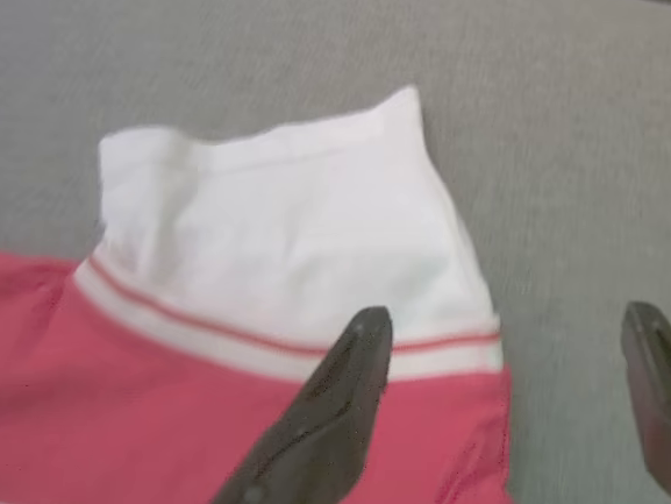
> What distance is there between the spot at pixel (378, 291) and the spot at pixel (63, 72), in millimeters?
181 millimetres
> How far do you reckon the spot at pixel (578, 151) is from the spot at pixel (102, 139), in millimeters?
203 millimetres
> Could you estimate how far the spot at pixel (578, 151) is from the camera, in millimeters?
240 millimetres
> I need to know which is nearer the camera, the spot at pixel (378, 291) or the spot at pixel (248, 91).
the spot at pixel (378, 291)
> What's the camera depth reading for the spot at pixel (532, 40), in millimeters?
274 millimetres
